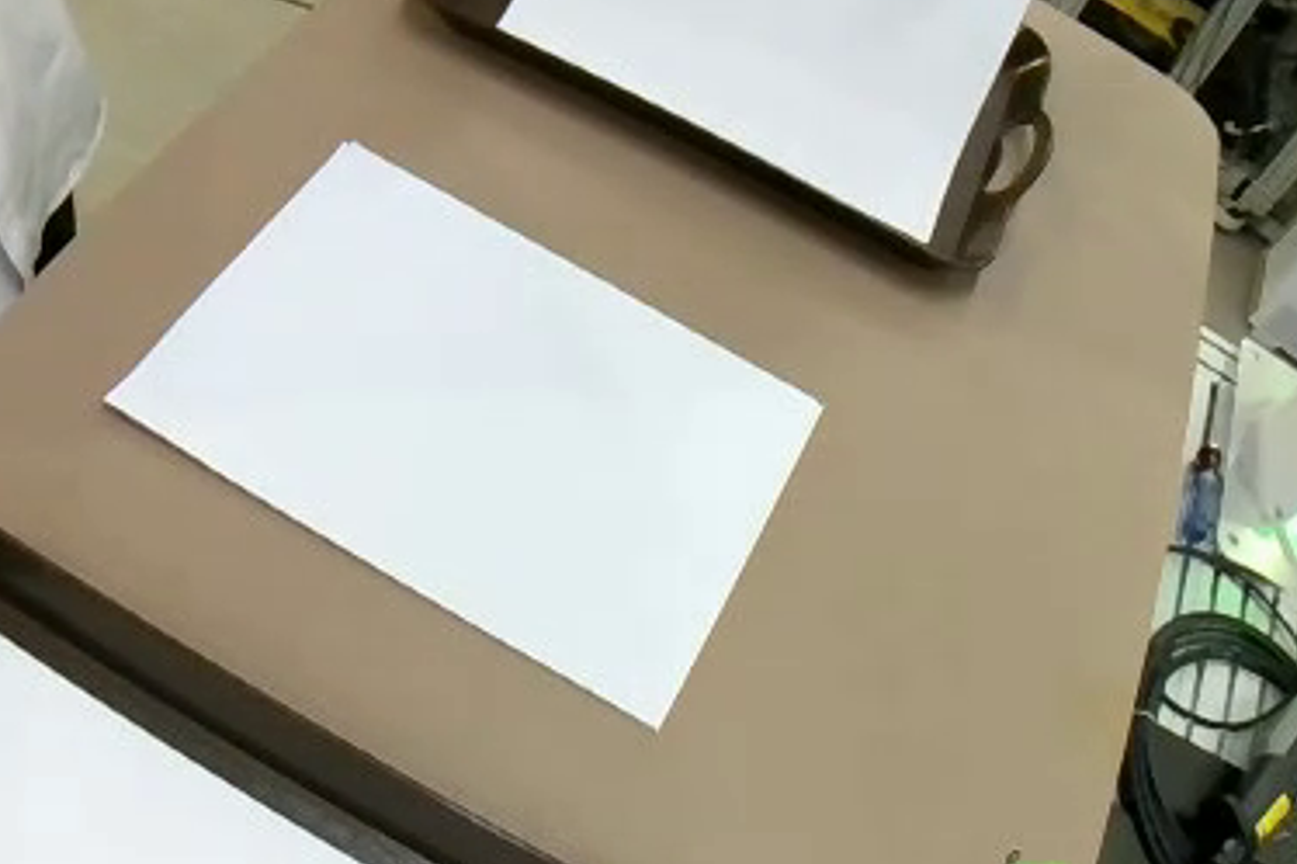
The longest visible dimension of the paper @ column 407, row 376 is 29.5 centimeters.
